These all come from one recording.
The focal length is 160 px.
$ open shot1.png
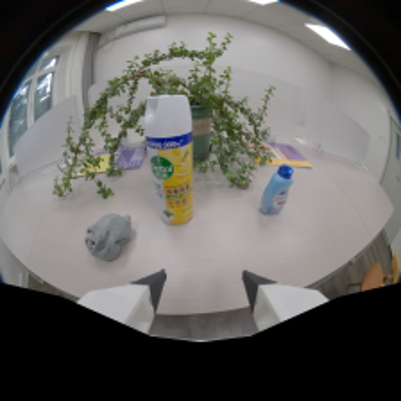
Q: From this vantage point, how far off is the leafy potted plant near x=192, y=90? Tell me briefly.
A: Around 28.7 centimeters.
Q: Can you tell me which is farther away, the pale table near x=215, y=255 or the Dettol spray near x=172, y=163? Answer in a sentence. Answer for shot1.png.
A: The pale table is further.
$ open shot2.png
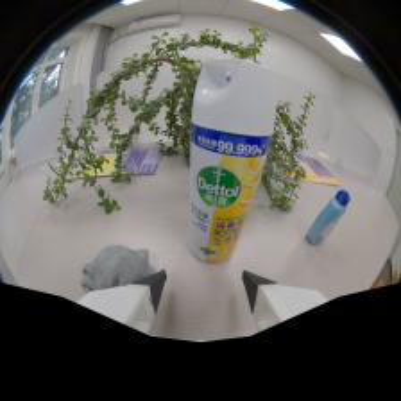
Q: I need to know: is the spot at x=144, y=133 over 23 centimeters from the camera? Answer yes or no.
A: yes
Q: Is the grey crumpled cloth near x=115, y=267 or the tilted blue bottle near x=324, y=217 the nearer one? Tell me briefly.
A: Should be the grey crumpled cloth.
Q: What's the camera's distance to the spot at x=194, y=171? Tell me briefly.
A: Close to 12.2 centimeters.
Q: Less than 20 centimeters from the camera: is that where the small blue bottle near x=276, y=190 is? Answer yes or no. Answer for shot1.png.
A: no
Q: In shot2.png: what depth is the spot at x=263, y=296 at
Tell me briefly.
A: Depth: 8.0 centimeters.
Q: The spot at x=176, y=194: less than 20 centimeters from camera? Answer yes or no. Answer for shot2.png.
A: no
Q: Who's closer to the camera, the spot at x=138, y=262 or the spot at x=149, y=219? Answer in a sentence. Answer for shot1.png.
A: The spot at x=138, y=262 is nearer the lens.
